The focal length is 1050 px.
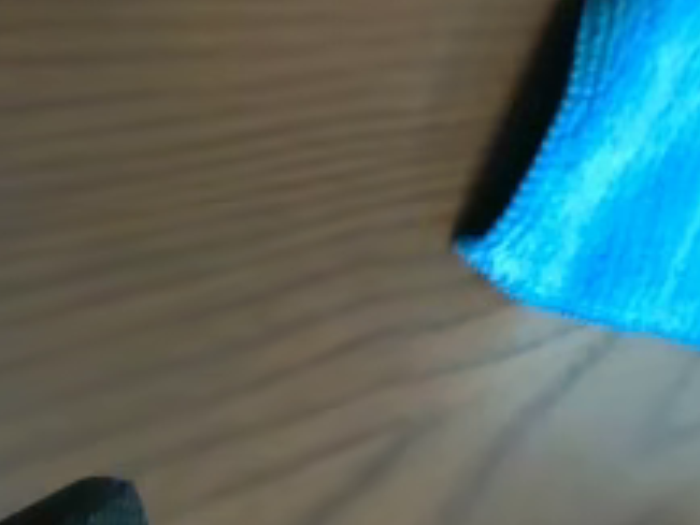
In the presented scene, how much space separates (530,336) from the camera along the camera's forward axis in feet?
0.817

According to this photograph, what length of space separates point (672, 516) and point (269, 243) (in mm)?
218

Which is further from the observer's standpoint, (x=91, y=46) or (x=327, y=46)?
(x=327, y=46)

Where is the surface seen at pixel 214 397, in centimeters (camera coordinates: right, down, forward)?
(-2.1, 2.2, 19.0)

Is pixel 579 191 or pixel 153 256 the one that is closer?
pixel 153 256

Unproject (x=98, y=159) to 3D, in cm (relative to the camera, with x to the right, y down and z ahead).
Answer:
(-3.4, -1.5, 16.0)

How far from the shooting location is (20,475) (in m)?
0.170

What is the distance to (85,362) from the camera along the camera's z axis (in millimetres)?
170

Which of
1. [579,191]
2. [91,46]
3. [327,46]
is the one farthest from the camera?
[579,191]

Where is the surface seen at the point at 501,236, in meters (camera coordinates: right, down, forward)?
(0.031, -0.005, 0.215)

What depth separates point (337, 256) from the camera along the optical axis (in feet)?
0.649

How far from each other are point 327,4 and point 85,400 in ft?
0.234

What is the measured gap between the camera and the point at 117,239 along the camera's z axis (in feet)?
0.545

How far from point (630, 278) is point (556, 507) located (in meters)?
0.068

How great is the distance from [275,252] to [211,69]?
0.036 meters

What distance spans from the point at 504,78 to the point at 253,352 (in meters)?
0.074

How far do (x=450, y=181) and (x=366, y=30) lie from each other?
41 mm

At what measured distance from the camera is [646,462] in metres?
0.316

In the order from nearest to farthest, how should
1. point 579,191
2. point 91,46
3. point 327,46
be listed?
point 91,46 → point 327,46 → point 579,191

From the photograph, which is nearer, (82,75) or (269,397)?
(82,75)

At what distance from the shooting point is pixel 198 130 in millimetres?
169

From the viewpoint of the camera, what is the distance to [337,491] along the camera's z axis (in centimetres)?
21.9

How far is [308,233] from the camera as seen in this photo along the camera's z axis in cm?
19.1
